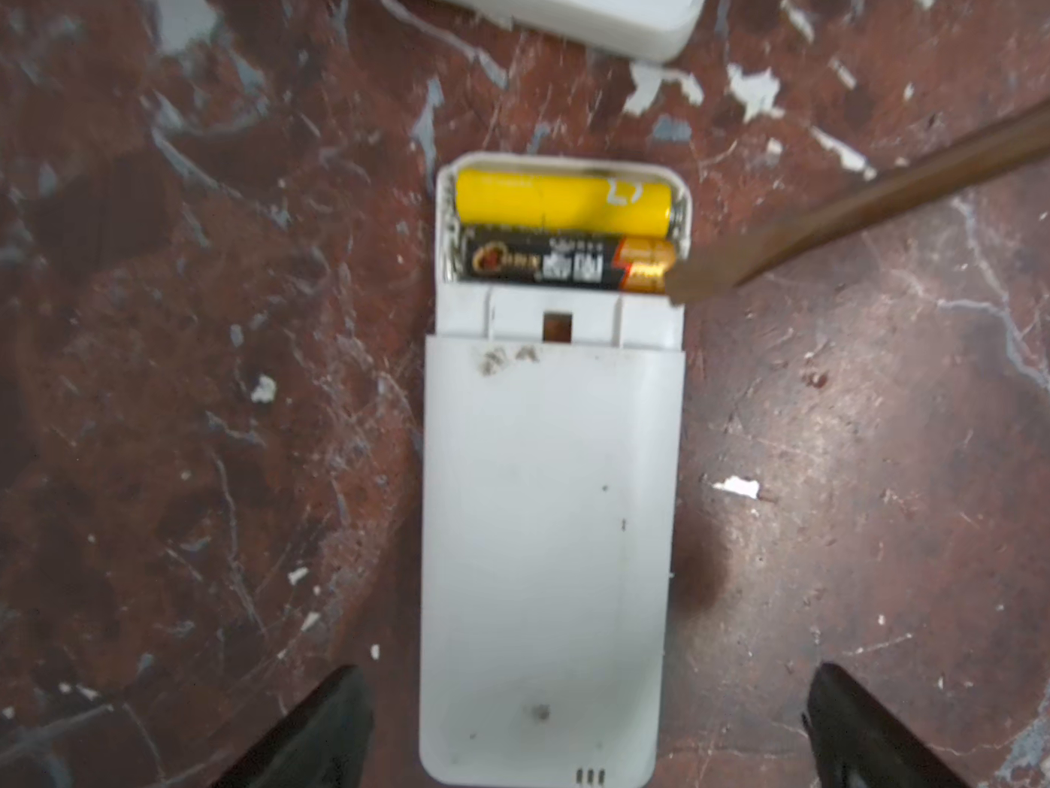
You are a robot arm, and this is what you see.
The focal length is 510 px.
Query: how long the yellow battery at (x=590, y=204) is? Roughly is fine.
Result: 44 millimeters
Query: How far apart are the yellow battery at (x=590, y=204) and the black battery at (x=505, y=253) in real space, point to point? Roughly is fine.
Result: 19 millimeters
